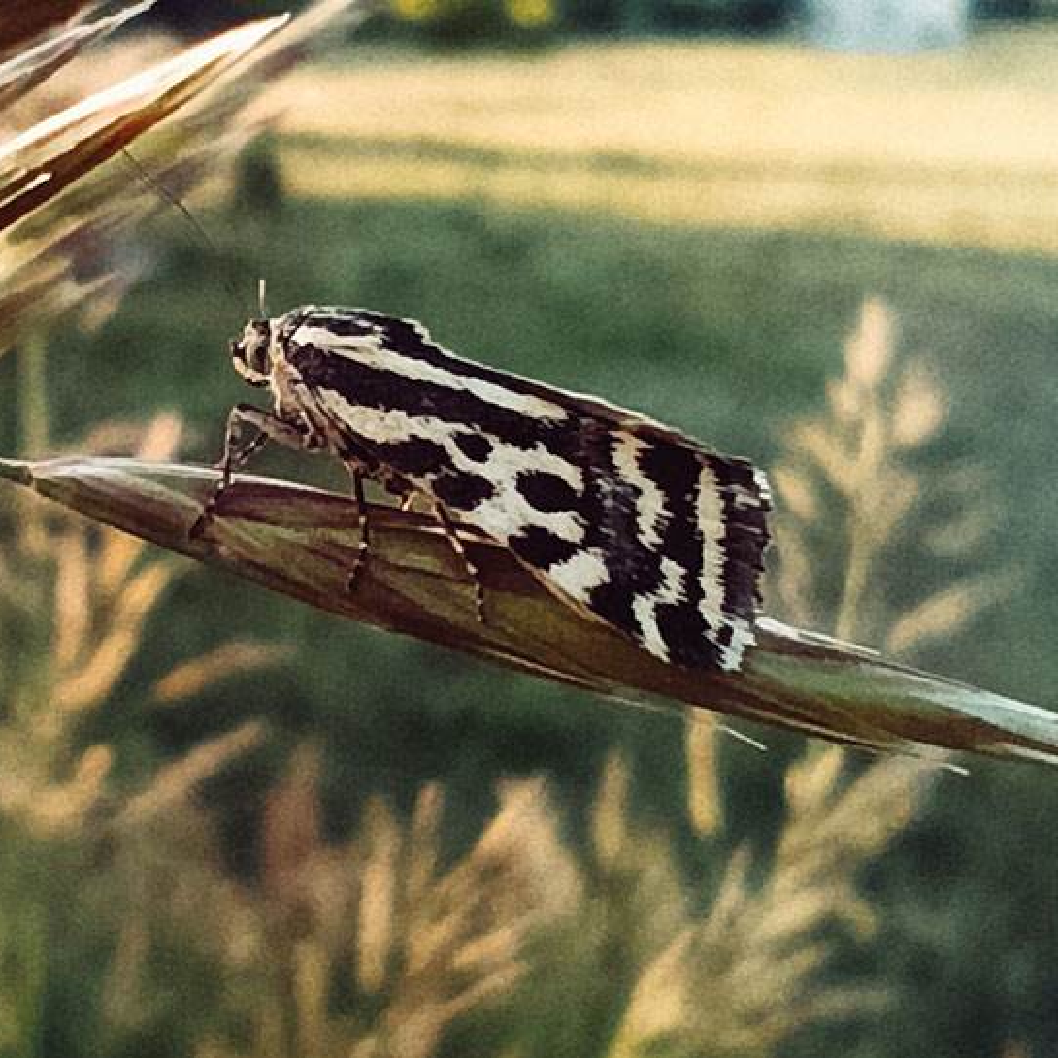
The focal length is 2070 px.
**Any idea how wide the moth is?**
About 0.2 inches.

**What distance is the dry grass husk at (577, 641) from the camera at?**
About 1.7 inches.

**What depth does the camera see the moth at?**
About 1.7 inches.

